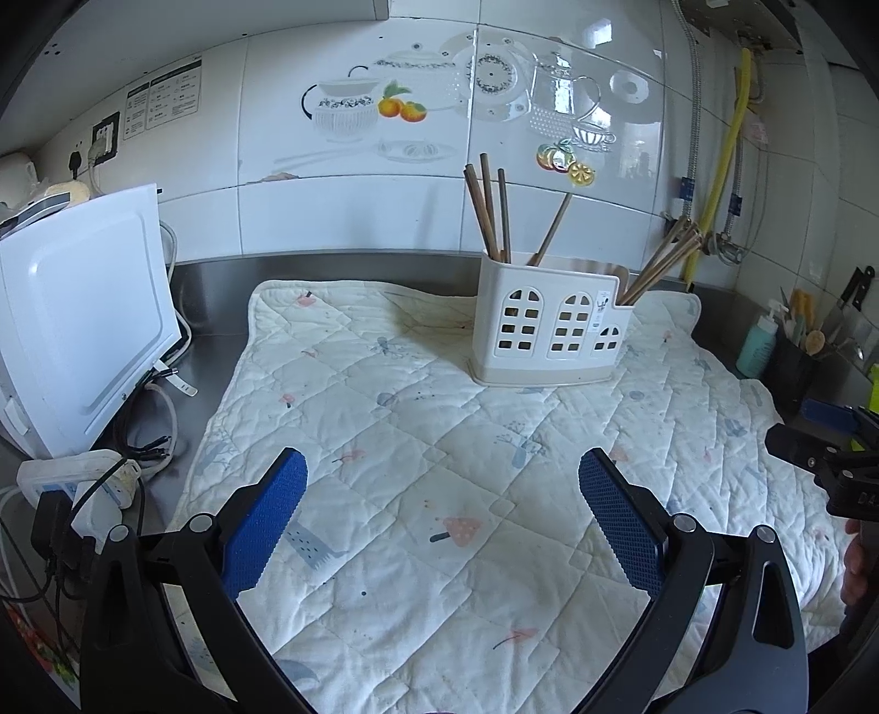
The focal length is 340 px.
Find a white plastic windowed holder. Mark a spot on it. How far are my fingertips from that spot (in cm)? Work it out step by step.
Where the fingertips would meet: pixel (442, 443), depth ≈ 13.1 cm
White plastic windowed holder: pixel (550, 325), depth ≈ 35.4 cm
Forward = object depth − fingertip depth = 35.4 − 13.1 = 22.3 cm
Right of the fingertips ≈ 11.7 cm
Down from the fingertips ≈ -6.7 cm
Distance = √(forward² + right² + down²) = √(22.3² + 11.7² + (-6.7)²) = 26.1 cm
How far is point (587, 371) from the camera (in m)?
0.40
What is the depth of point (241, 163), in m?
0.36
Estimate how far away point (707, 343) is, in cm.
56.7
